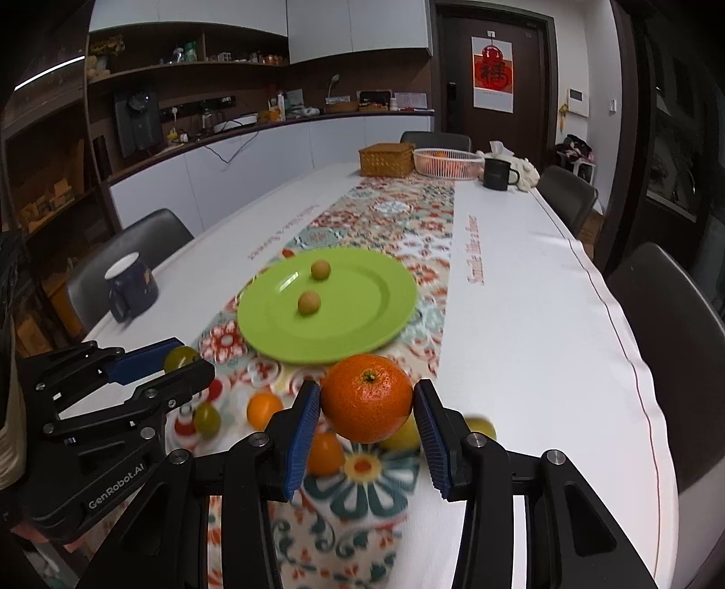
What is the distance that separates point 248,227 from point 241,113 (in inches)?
66.58

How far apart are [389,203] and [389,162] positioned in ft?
0.966

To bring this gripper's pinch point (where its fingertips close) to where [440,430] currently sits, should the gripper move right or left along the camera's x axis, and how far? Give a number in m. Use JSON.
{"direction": "right", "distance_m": 0.022}

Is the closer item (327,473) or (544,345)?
(327,473)

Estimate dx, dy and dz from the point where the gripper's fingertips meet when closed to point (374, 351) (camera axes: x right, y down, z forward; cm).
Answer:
(0.7, 0.4, 15.7)

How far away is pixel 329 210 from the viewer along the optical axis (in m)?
0.621

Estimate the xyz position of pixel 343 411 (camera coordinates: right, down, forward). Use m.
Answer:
(-0.009, 0.040, 0.107)

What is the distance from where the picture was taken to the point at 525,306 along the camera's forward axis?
1.074 feet

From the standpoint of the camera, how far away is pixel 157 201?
83.9cm

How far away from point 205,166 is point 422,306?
125.5 centimetres

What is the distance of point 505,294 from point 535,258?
0.148m

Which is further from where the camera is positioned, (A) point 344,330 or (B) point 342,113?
(B) point 342,113

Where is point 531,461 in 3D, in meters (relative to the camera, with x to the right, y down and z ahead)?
(0.050, 0.046, 0.065)

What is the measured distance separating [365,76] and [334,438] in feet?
7.842

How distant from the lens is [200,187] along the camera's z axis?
1029 mm

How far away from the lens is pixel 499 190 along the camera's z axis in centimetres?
74.6

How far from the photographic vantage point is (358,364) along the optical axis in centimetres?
11.5

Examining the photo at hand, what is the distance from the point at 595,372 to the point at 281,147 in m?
1.872

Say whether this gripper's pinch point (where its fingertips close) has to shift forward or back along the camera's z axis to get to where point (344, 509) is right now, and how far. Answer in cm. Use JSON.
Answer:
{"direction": "forward", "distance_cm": 3.7}

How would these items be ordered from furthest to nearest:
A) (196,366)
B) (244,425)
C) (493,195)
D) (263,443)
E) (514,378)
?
(493,195) > (514,378) > (244,425) > (196,366) > (263,443)

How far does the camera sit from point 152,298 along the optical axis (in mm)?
378

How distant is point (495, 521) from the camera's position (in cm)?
4.3

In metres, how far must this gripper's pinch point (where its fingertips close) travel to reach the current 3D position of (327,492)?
0.114

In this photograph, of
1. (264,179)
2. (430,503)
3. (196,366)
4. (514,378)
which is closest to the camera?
(196,366)

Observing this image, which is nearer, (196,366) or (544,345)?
(196,366)

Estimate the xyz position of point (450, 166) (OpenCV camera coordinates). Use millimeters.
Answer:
(275, -478, 798)

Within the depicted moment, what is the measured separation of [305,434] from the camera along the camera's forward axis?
83 millimetres
